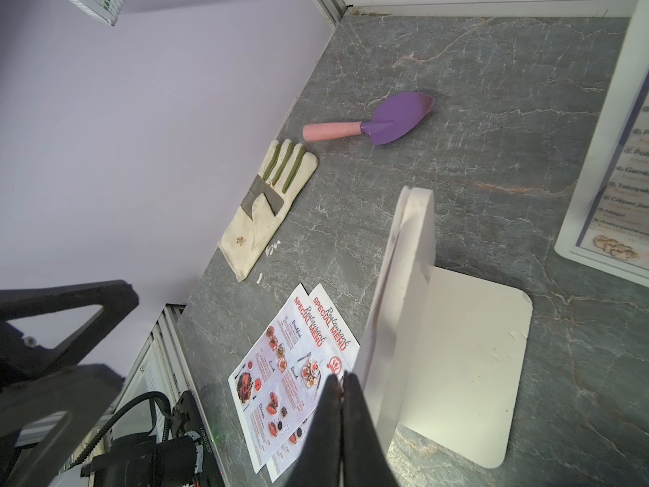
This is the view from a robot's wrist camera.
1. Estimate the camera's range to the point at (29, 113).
around 39.3 cm
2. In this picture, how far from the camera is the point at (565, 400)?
around 21.5 cm
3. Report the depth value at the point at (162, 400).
around 51.2 cm
